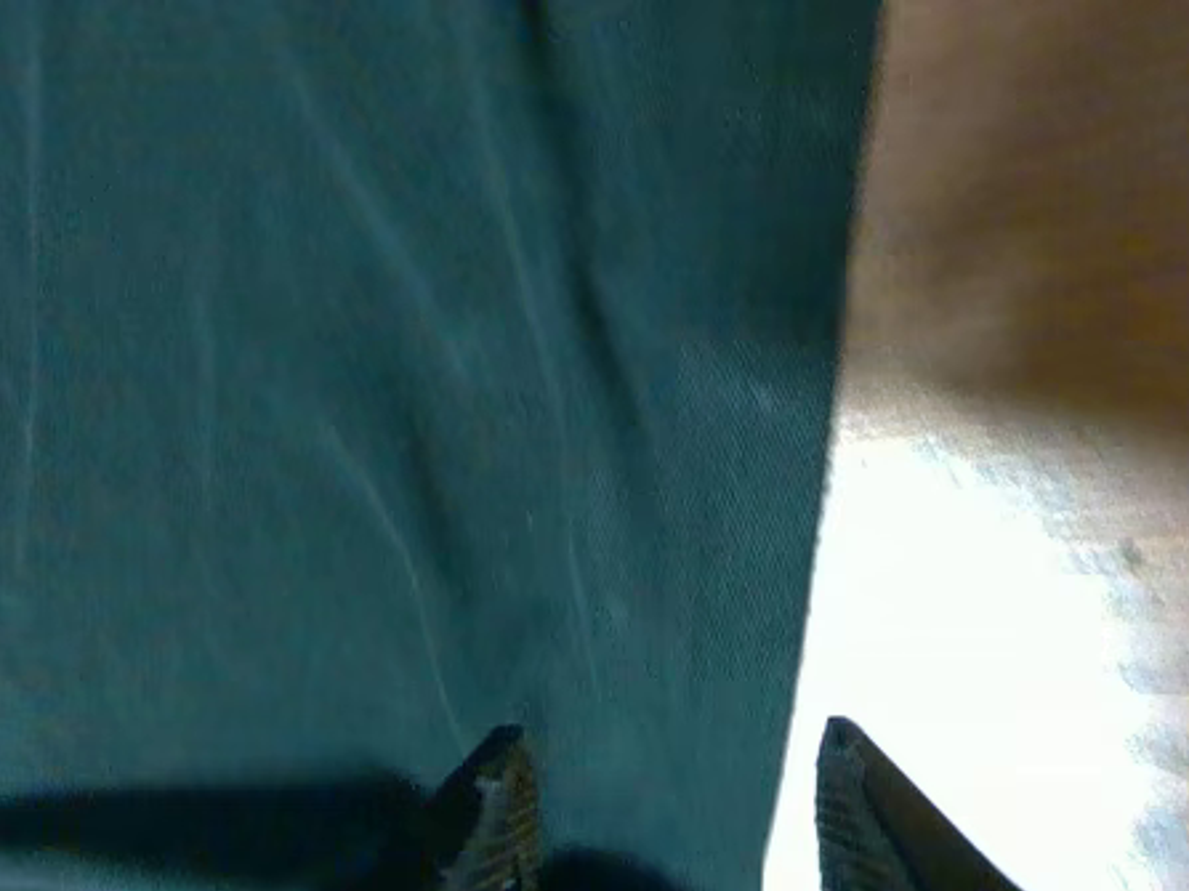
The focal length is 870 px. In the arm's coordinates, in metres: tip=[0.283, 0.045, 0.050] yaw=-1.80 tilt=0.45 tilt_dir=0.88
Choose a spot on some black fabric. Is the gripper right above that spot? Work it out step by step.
Black fabric: at (336, 288)
Going straight down, the gripper lands at: (815, 595)
Error right in the image ≈ -0.105 m
Error up in the image ≈ 0.051 m
Image right, in the arm's axes = (cos(yaw), sin(yaw)) = (cos(-1.80), sin(-1.80)) = (-0.227, -0.974)
Image up, in the arm's axes = (-sin(yaw), cos(yaw)) = (0.974, -0.227)
Move = error right × image right + error up × image up = -0.105 × (-0.227, -0.974) + 0.051 × (0.974, -0.227) = (0.074, 0.091) m
Target = tip + move = (0.283, 0.045) + (0.074, 0.091) = (0.357, 0.136) m
Length of the move = √(0.074² + 0.091²) = 0.117 m
Lined up (within 0.02 m)? 0.117 ≥ 0.02, so no
